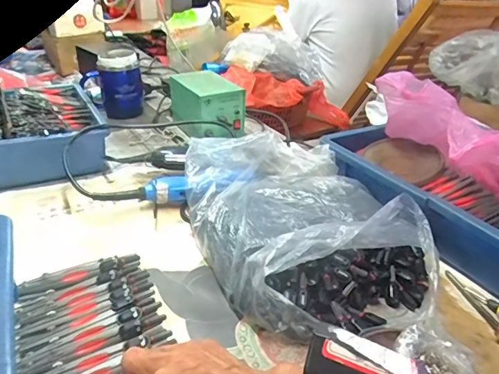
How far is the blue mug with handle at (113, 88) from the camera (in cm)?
93.6
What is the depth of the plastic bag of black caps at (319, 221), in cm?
55.6
